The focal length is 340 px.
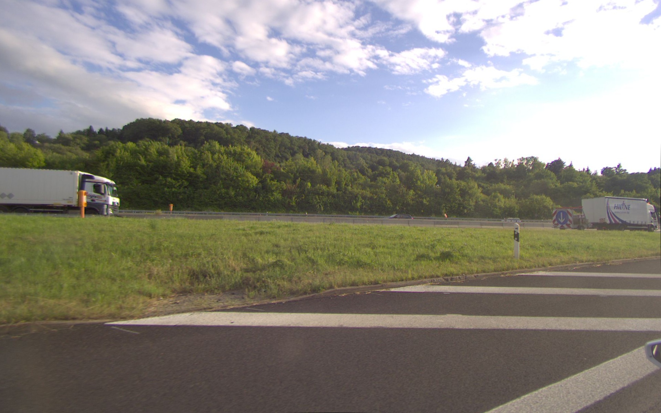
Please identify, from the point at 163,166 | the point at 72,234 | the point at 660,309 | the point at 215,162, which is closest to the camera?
the point at 660,309

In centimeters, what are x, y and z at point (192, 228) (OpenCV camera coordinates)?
(-472, 61, 1141)

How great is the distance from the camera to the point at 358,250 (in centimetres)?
874

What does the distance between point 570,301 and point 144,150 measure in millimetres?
72759

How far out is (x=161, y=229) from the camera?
34.1 ft

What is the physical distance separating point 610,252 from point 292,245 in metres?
10.5

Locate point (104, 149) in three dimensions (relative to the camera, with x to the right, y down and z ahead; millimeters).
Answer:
(-44422, -11121, 65919)

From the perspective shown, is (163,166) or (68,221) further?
(163,166)

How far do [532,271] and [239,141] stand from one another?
244 feet

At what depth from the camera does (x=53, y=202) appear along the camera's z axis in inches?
1045

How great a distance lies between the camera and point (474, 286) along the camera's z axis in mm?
6447

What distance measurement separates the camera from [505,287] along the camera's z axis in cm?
643

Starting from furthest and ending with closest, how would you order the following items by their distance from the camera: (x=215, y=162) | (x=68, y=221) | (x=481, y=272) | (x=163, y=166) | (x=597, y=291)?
1. (x=215, y=162)
2. (x=163, y=166)
3. (x=68, y=221)
4. (x=481, y=272)
5. (x=597, y=291)

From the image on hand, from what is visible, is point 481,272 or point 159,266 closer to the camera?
point 159,266

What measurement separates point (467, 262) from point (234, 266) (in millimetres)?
5520

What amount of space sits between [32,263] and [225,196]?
60565 millimetres

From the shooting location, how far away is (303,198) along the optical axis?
2745 inches

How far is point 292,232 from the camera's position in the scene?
1131 cm

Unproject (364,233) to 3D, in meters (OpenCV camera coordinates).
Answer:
(1.16, 0.89, 12.57)

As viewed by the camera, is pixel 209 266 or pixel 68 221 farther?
pixel 68 221

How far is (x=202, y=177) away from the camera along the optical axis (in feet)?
218

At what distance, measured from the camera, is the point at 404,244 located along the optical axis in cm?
1034

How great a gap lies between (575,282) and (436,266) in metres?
2.90
